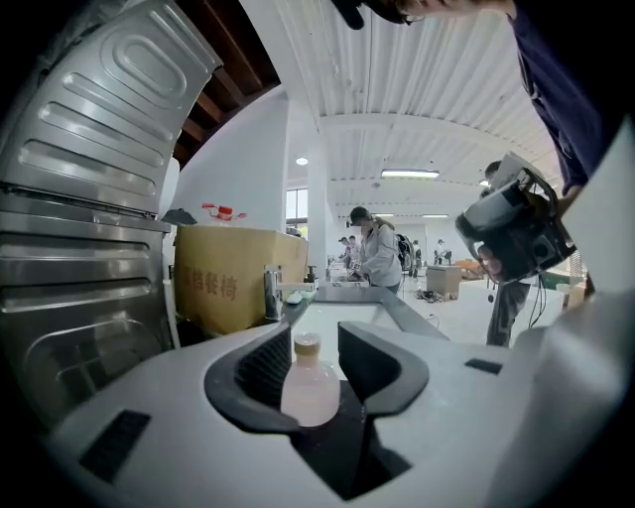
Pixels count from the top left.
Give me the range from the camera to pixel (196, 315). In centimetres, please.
About 54.2 cm

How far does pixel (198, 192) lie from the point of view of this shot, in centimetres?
About 127.3 cm

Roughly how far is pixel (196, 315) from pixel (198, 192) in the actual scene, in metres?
About 1.364 m

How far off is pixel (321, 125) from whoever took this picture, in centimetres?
About 167.7 cm

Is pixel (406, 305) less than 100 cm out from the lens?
Yes

